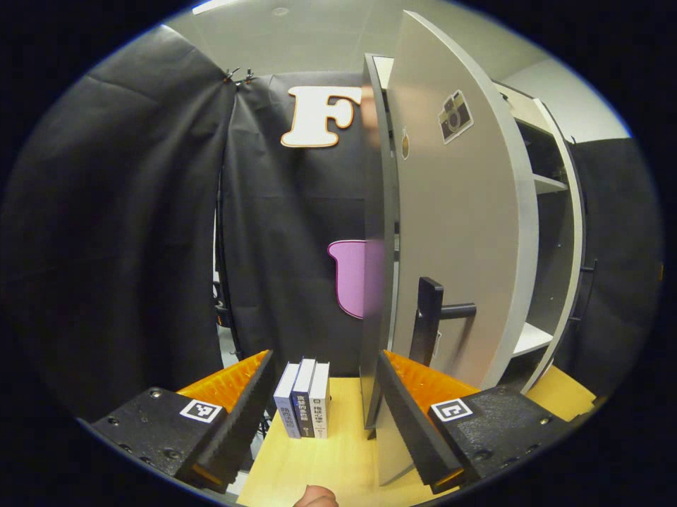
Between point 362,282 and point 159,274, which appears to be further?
point 362,282

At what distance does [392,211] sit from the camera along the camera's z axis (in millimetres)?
311

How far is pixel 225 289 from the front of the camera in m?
0.63

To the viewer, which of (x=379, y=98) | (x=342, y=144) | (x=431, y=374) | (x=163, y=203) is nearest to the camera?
(x=431, y=374)

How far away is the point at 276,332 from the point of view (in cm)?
70.5

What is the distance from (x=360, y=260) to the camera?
67.5 centimetres

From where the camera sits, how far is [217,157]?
1.811 ft

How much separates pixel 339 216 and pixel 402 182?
0.38 metres

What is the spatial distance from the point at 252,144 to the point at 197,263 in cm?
46.3

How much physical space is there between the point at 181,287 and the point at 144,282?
12.6cm

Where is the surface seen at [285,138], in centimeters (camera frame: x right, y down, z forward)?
(-16.1, -41.6, 61.5)

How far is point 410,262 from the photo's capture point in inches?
10.79

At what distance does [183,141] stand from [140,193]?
0.21 metres

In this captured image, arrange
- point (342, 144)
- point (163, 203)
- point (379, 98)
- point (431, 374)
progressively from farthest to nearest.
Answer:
1. point (342, 144)
2. point (163, 203)
3. point (379, 98)
4. point (431, 374)

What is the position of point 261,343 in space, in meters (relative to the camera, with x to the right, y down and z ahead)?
(-0.254, 0.343, 0.669)

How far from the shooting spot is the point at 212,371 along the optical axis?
546 millimetres

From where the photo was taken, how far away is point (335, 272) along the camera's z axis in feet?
2.26

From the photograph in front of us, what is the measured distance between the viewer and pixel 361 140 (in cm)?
61.9

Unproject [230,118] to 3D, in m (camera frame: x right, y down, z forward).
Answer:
(-0.362, -0.530, 0.575)

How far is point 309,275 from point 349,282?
12.7 centimetres

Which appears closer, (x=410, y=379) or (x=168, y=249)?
(x=410, y=379)

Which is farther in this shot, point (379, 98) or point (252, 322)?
point (252, 322)

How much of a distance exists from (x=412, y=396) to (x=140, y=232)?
0.54m
